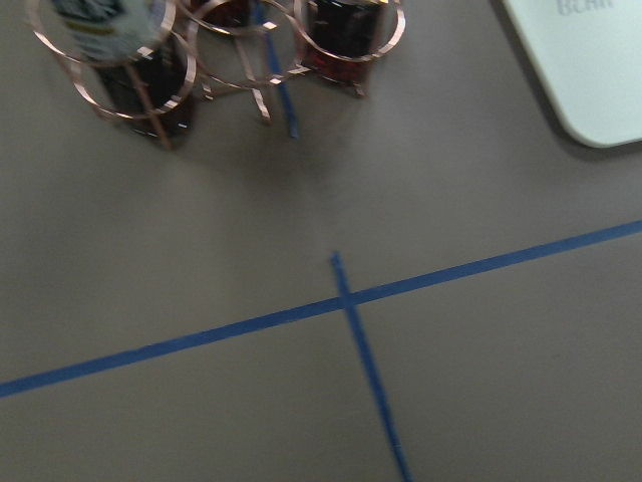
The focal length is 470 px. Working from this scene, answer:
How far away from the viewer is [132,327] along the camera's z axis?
33.7 centimetres

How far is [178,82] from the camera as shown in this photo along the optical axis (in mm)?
348

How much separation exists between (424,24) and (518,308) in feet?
0.888

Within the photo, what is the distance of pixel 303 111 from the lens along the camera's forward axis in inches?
15.63

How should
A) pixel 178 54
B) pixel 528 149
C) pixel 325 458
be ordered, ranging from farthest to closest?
1. pixel 528 149
2. pixel 178 54
3. pixel 325 458

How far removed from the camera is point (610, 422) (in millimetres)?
355

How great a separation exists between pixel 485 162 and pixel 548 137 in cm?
6.8

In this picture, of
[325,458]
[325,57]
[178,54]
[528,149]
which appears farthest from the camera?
[528,149]

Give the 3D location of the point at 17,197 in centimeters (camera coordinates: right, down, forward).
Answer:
(-23.0, -3.5, 35.3)

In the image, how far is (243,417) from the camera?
0.329 metres

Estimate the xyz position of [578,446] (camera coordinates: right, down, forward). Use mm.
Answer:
(192, 152, 348)

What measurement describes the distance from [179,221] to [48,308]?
0.363ft

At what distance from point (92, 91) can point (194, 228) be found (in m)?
0.143

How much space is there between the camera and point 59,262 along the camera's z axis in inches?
13.55

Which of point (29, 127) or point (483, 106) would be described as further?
point (483, 106)

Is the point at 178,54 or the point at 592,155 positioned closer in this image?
the point at 178,54

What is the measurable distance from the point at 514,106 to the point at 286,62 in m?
0.208

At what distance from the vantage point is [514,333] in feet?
1.200

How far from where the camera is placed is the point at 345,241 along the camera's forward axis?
1.217 ft

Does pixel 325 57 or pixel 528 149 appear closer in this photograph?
pixel 325 57

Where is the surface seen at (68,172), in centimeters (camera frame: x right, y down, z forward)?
(-19.6, -5.6, 36.2)

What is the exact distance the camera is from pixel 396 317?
1.178 feet

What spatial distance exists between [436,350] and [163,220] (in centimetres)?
23.3
